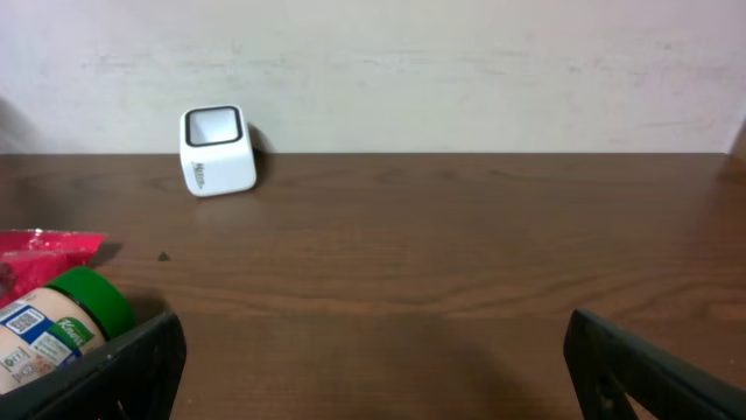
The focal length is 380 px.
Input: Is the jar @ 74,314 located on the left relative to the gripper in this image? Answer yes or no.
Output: yes
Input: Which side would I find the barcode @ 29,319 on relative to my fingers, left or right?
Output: left
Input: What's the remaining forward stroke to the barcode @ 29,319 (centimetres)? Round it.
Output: 10 centimetres
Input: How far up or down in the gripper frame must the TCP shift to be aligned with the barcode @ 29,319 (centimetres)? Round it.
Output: 8 centimetres down
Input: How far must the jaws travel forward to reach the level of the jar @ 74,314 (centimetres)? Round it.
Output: 12 centimetres
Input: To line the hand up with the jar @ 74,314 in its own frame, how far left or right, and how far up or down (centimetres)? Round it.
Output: 19 centimetres left; 9 centimetres down
